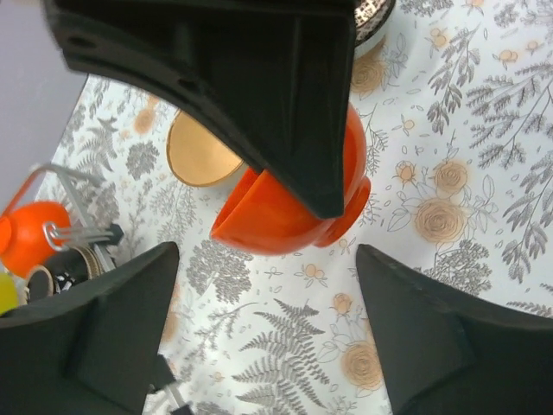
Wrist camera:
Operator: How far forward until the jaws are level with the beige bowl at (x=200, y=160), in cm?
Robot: 21.8 cm.
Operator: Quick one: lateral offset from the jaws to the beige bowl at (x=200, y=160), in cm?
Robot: 8.1 cm to the left.
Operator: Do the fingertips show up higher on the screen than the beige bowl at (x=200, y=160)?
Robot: No.
